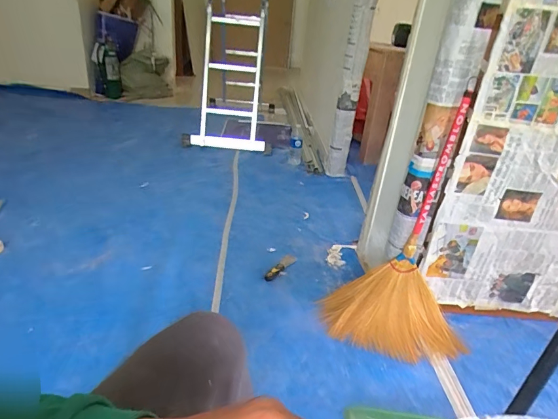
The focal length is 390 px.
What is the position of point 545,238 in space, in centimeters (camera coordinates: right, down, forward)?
(83.1, 9.1, 121.9)

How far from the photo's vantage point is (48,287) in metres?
1.356

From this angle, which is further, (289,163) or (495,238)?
(289,163)

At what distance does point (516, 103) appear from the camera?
3.277 feet

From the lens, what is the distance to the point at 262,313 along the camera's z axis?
1276 millimetres

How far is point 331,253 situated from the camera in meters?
1.635

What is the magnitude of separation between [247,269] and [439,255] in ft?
2.209

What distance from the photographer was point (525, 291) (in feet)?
4.311

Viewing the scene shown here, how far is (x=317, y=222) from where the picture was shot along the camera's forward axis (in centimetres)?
184.4

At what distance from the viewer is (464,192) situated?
1.139m

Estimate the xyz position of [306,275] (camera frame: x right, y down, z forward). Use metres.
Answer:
(0.102, 0.249, 1.468)

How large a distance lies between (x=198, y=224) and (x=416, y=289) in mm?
954

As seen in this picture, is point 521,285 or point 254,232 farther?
point 254,232

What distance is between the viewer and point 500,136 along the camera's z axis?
104.9cm

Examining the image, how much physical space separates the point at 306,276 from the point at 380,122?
137.9 cm

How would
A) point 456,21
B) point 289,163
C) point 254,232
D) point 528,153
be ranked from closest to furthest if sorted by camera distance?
point 456,21 < point 528,153 < point 254,232 < point 289,163

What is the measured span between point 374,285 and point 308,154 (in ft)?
4.876

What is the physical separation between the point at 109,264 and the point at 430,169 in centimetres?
116.4

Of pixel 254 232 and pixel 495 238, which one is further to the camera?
pixel 254 232

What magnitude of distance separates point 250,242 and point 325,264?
32.2 cm

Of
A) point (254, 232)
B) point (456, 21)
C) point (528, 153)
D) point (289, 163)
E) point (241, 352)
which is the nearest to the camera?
point (241, 352)

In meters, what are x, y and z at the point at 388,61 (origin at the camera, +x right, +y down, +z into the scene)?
(0.651, -0.880, 2.321)

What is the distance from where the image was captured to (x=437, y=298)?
1332 mm
